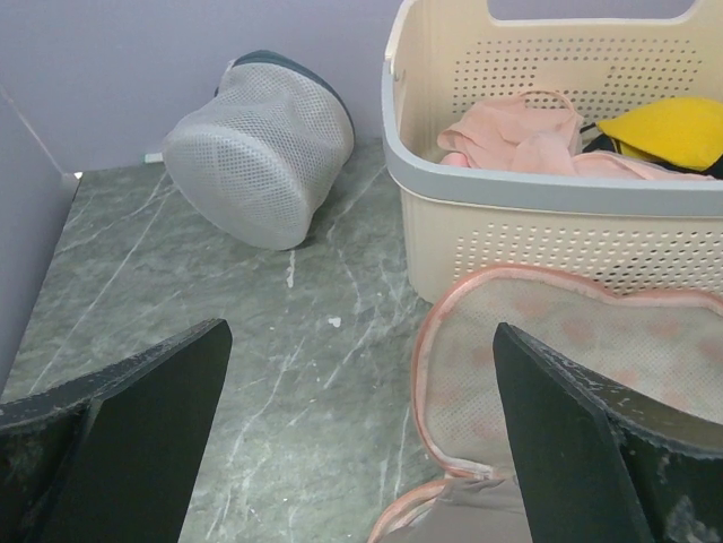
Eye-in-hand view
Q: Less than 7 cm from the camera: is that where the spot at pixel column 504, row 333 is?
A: No
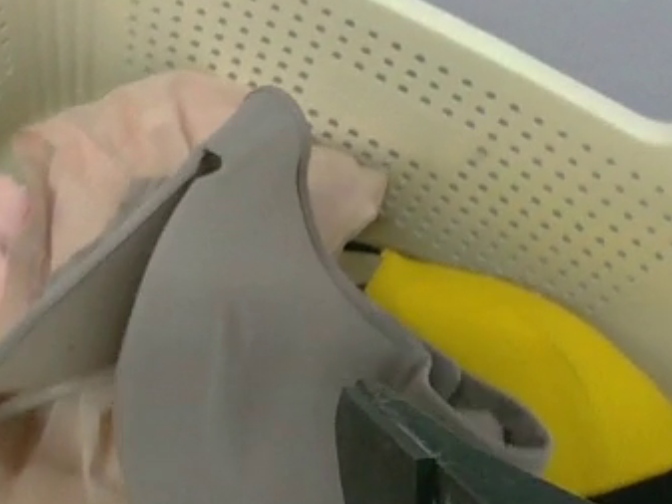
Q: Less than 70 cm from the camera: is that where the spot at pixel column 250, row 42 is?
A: Yes
